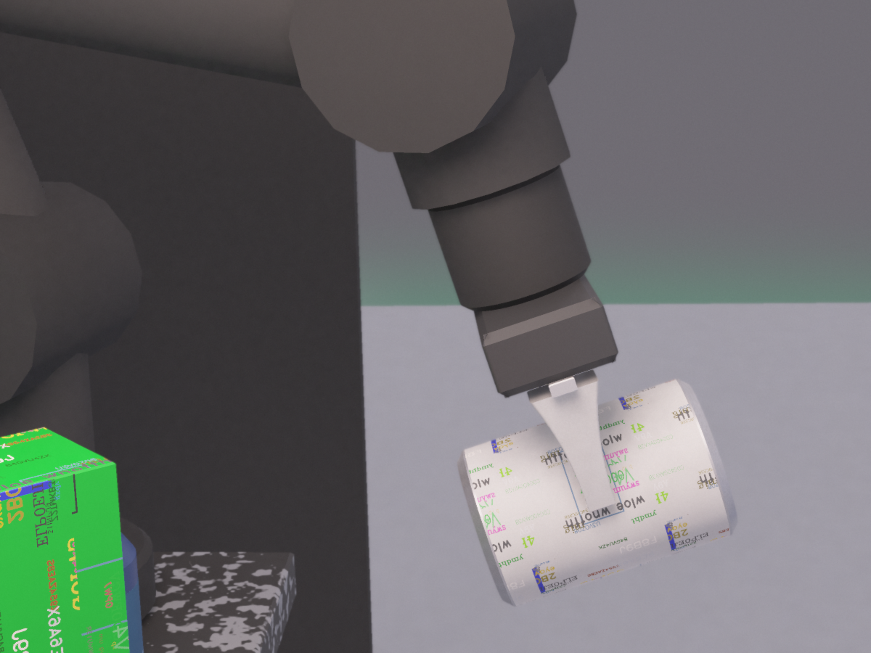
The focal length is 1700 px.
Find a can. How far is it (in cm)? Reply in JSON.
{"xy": [555, 517], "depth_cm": 73.0}
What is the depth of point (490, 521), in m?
0.731
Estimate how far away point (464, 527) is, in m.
3.523
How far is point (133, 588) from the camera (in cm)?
73.4
